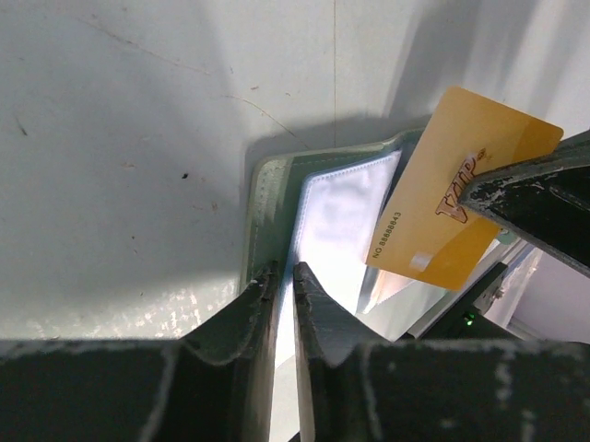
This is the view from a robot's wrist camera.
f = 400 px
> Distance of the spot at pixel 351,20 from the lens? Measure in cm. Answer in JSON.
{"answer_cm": 12.7}
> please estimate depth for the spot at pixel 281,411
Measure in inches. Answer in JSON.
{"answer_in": 8.7}
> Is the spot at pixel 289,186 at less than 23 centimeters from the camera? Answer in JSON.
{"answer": true}
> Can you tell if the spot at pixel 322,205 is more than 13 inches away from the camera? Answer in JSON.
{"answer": false}
